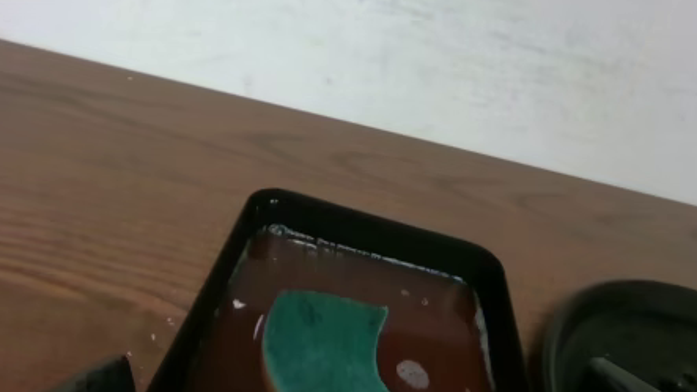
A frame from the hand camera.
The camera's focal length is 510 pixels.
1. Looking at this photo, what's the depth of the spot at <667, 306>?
43.1 cm
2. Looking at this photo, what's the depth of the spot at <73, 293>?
29.9 cm
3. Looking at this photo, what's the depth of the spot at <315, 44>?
55.4 cm
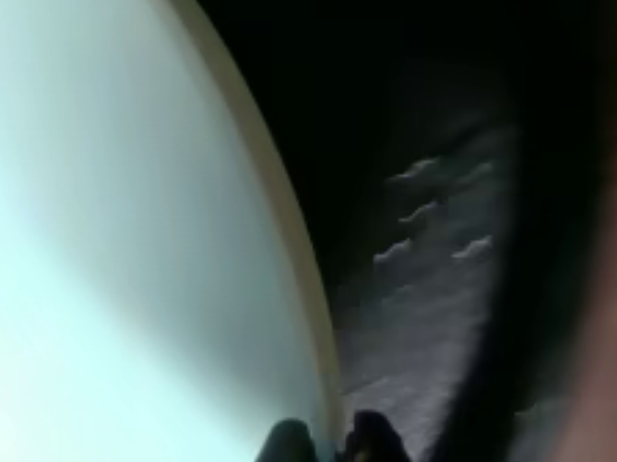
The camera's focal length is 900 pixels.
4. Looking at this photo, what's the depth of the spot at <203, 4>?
16.3 cm
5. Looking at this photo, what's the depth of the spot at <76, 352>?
14.3 cm
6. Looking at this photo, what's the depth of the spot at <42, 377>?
14.5 cm
